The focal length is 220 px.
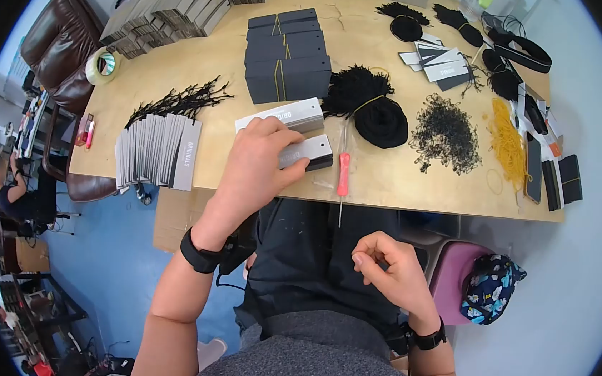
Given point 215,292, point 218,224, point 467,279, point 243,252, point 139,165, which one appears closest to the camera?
point 218,224

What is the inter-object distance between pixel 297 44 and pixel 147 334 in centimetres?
47.7

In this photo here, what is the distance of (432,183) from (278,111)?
265 millimetres

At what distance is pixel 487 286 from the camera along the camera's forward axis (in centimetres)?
40.8

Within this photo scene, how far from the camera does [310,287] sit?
0.41m

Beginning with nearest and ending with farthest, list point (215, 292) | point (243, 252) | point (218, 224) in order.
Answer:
point (218, 224)
point (243, 252)
point (215, 292)

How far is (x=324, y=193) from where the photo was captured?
318mm

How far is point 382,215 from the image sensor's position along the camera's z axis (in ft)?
1.36

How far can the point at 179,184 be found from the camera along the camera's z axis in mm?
322

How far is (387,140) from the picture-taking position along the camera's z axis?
0.30 meters

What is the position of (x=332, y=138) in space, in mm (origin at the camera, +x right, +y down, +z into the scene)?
(49, -77, 333)

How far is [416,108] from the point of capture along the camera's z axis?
338 millimetres

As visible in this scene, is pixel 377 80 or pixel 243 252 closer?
pixel 243 252

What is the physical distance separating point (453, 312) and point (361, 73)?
2.541 ft

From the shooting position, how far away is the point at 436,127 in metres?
0.33

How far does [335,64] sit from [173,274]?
1.426 ft

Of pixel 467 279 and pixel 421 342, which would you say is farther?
pixel 467 279

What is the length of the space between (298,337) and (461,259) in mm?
561

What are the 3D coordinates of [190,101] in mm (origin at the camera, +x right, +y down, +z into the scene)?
(-212, -167, 362)

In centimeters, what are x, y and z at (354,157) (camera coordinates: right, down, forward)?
(8.2, -4.7, 32.7)

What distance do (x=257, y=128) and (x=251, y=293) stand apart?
0.35 m

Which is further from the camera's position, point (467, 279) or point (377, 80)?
point (467, 279)

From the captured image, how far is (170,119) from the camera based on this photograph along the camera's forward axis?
335 millimetres
